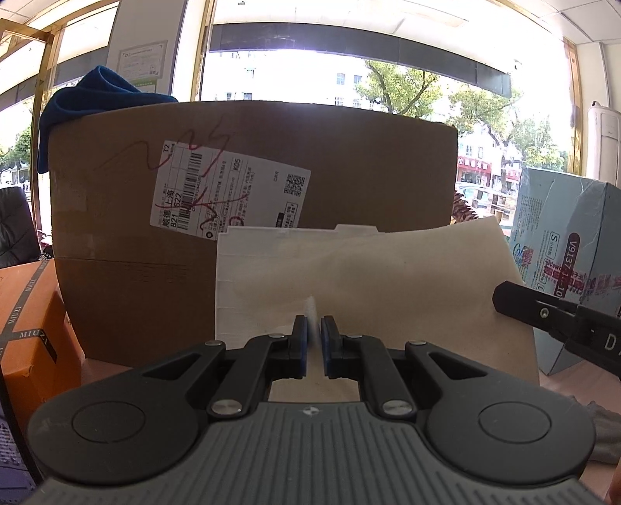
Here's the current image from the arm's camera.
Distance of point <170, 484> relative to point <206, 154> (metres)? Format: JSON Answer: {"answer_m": 0.236}
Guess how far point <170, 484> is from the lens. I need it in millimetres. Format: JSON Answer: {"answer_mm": 34}
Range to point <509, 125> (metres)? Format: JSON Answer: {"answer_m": 3.282}
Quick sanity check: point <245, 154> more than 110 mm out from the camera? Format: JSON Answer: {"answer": true}
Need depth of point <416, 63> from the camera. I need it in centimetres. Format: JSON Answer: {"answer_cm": 305.4}
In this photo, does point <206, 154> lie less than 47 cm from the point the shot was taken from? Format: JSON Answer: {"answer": true}
